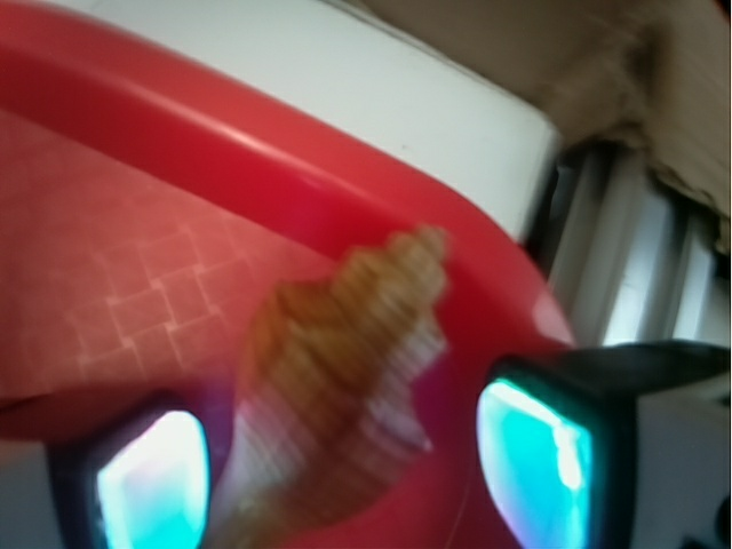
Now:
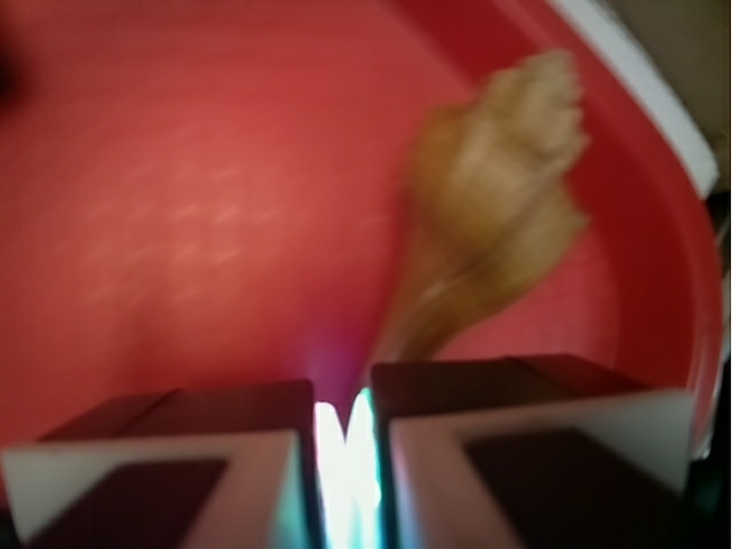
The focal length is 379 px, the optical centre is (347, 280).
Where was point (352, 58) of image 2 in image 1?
[69, 209]
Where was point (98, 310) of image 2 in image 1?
out of view
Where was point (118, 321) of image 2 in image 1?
out of view
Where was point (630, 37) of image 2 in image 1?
[391, 34]
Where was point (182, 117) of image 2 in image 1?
out of view
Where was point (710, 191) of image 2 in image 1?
[548, 162]
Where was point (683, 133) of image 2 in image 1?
[491, 114]
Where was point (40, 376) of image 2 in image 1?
out of view
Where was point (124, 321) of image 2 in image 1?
out of view
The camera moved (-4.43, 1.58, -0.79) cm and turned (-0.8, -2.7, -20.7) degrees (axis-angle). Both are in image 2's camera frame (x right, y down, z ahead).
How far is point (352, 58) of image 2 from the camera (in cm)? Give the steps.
Match in image 1: (69, 209)
Lens distortion: too large to triangulate
Depth ≈ 8.2 cm
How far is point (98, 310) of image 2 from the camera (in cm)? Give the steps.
Match in image 1: out of view, so can't triangulate
Depth ≈ 7.3 cm
